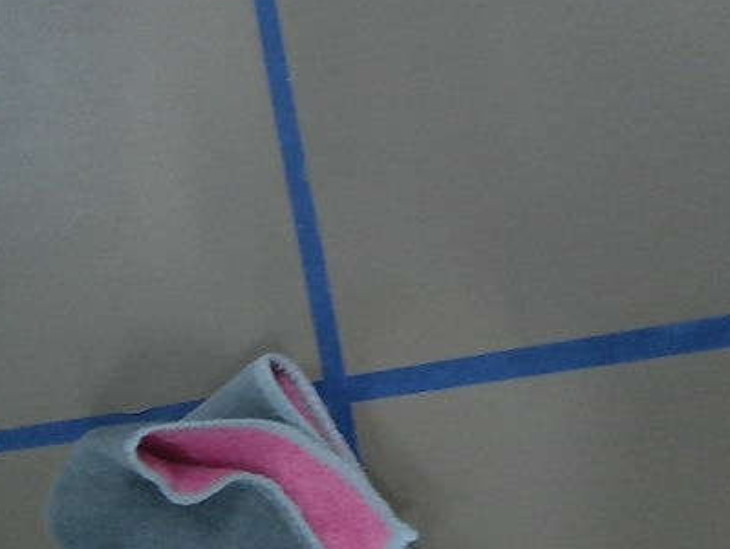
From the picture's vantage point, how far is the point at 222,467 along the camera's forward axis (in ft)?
1.019

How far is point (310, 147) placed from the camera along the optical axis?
330mm

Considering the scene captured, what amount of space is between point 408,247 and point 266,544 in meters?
0.121

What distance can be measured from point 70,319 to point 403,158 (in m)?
0.173

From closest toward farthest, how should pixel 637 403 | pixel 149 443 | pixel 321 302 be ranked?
pixel 637 403 → pixel 149 443 → pixel 321 302

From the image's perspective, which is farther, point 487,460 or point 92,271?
point 92,271

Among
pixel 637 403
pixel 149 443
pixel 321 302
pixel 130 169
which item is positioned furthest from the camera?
pixel 130 169

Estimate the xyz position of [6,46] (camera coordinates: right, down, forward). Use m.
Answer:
(-0.175, -0.111, 0.404)

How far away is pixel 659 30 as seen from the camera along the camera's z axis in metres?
0.276

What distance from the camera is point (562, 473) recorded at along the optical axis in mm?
286

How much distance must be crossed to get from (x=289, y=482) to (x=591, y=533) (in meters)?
0.106

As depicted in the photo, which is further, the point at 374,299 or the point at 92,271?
the point at 92,271

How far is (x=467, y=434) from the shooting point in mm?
300

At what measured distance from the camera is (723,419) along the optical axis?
26.6 cm

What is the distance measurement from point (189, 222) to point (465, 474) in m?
0.153

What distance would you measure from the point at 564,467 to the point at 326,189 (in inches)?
5.24

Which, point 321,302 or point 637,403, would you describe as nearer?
point 637,403

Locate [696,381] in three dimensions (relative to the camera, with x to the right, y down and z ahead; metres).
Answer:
(0.104, 0.034, 0.269)

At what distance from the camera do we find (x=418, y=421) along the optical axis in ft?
1.008

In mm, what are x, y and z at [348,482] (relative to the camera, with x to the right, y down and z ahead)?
(-6, 74, 309)

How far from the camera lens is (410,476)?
1.010ft

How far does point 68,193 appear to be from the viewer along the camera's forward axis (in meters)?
0.383

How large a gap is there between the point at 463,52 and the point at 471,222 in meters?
0.063
